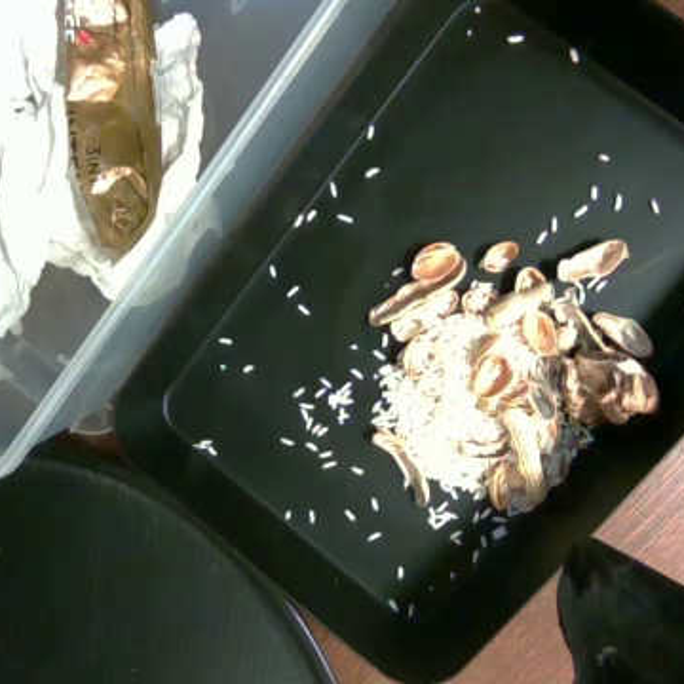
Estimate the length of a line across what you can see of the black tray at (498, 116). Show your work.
Real size: about 19.6 cm
Edge pixels: (308, 142), (668, 446)
Size in the image = sqrt((668 - 308)^2 + (446 - 142)^2) = 471 px
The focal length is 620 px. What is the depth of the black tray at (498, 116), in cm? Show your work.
Depth = focal length * real size / size in the image = 620 * 19.6 / 471 = 25.8 cm
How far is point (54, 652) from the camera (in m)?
0.332
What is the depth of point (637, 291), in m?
0.264
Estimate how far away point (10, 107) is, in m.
0.282
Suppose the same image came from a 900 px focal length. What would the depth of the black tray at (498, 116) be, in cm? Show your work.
Depth = focal length * real size / size in the image = 900 * 19.6 / 471 = 37.5 cm
